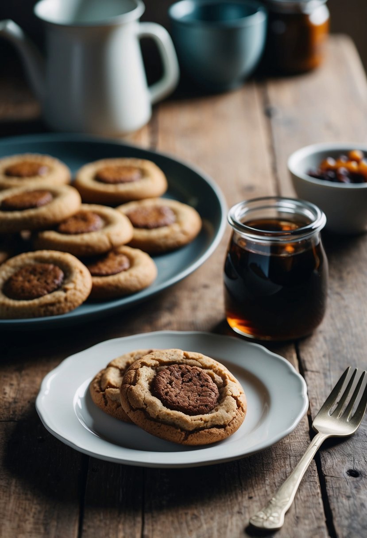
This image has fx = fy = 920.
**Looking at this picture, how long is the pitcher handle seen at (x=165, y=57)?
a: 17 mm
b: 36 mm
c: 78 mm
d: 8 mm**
c

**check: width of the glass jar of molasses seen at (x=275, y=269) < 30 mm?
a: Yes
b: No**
b

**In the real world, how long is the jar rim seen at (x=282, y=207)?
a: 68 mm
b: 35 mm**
a

